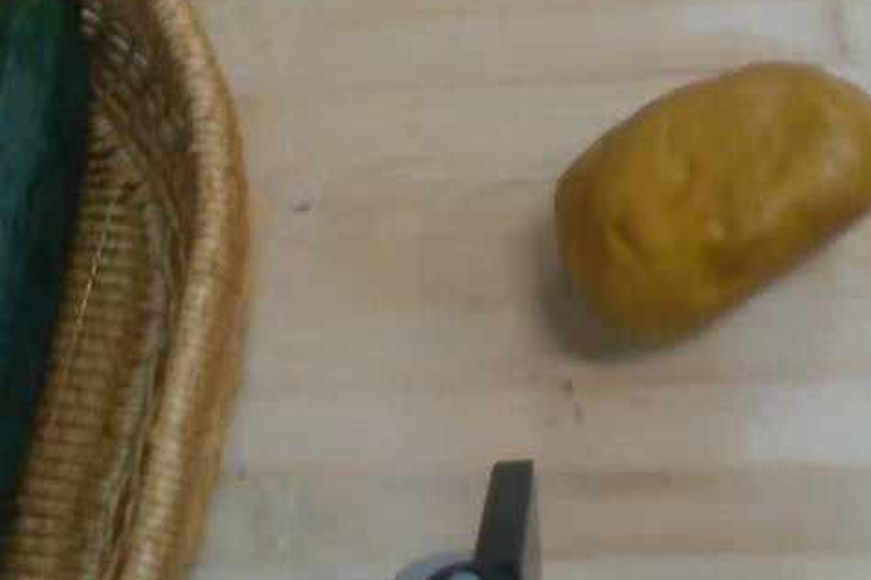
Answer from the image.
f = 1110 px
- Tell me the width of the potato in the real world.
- 5.4 cm
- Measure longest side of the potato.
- 8.9 cm
